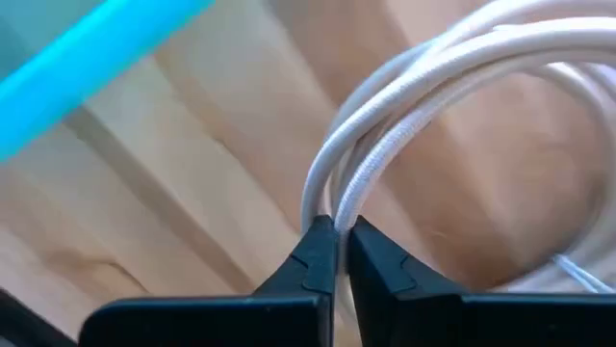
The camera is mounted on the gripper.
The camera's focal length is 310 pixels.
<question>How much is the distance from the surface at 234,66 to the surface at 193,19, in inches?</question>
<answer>1.0 inches.</answer>
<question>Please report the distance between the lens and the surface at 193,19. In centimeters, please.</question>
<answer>13.3 centimeters.</answer>
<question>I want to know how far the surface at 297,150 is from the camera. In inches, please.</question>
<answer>6.2 inches.</answer>
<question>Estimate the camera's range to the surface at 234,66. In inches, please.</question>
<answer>5.5 inches.</answer>
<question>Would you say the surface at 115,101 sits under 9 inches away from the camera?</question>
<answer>Yes.</answer>
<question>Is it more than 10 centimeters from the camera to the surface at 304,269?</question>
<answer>No.</answer>
